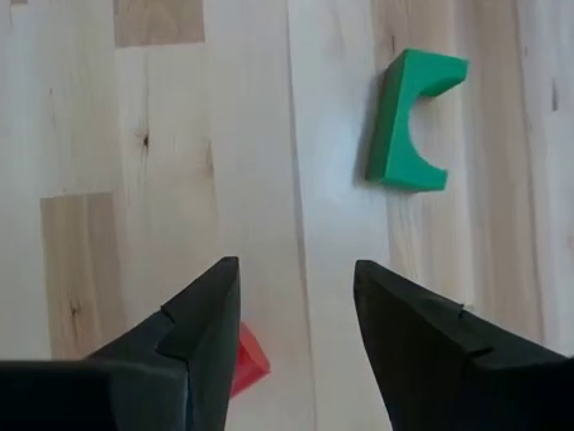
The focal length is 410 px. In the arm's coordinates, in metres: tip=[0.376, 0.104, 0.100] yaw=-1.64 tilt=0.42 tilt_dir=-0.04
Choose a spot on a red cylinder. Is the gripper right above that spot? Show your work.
Red cylinder: at (250, 358)
Spot straight below the gripper: (288, 253)
Error right in the image ≈ -0.018 m
Error up in the image ≈ -0.046 m
Image right, in the arm's axes = (cos(yaw), sin(yaw)) = (cos(-1.64), sin(-1.64)) = (-0.069, -0.998)
Image up, in the arm's axes = (-sin(yaw), cos(yaw)) = (0.998, -0.069)
Move = error right × image right + error up × image up = -0.018 × (-0.069, -0.998) + (-0.046) × (0.998, -0.069) = (-0.045, 0.021) m
Target = tip + move = (0.376, 0.104) + (-0.045, 0.021) = (0.331, 0.125) m
Length of the move = √((-0.045)² + 0.021²) = 0.050 m
Lined up (within 0.02 m)? 0.050 ≥ 0.02, so no
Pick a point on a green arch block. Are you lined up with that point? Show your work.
Green arch block: at (393, 127)
Spot straight below the gripper: (288, 253)
Error right in the image ≈ 0.046 m
Error up in the image ≈ 0.057 m
Image right, in the arm's axes = (cos(yaw), sin(yaw)) = (cos(-1.64), sin(-1.64)) = (-0.069, -0.998)
Image up, in the arm's axes = (-sin(yaw), cos(yaw)) = (0.998, -0.069)
Move = error right × image right + error up × image up = 0.046 × (-0.069, -0.998) + 0.057 × (0.998, -0.069) = (0.054, -0.050) m
Target = tip + move = (0.376, 0.104) + (0.054, -0.050) = (0.430, 0.054) m
Length of the move = √(0.054² + (-0.050)²) = 0.074 m
Lined up (within 0.02 m)? 0.074 ≥ 0.02, so no
